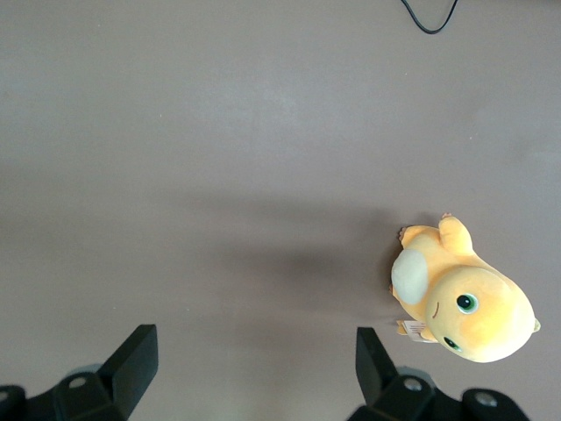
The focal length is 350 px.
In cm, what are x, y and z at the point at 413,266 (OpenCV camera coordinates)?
(18.6, 8.5, 51.0)

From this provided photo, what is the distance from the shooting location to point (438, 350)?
2.226 feet

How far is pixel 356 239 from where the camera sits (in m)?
0.59

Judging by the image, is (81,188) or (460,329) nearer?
(460,329)

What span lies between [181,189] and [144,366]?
0.46 metres

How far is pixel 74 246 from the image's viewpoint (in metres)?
0.58

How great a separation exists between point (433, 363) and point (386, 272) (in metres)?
0.22

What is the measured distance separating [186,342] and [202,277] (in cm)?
12.7

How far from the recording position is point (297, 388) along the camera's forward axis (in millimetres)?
641

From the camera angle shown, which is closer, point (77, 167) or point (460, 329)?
point (460, 329)

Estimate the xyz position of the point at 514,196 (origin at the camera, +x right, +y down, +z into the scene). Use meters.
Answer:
(0.373, -0.018, 0.571)

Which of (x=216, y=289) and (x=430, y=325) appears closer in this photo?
(x=430, y=325)

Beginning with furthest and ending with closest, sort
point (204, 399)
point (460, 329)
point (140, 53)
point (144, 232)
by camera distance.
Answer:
1. point (204, 399)
2. point (144, 232)
3. point (140, 53)
4. point (460, 329)

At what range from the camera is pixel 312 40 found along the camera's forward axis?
52.6 cm

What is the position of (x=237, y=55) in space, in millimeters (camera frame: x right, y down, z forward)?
(-73, -231, 529)

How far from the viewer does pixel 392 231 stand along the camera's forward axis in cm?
58.4

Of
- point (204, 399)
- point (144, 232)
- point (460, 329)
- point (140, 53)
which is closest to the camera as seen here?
point (460, 329)

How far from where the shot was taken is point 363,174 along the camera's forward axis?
564 millimetres

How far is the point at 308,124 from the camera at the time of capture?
547mm

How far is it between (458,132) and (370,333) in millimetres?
512

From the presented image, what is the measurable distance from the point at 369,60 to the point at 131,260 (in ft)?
1.65

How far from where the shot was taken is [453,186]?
567 millimetres

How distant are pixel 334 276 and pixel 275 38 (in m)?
0.40
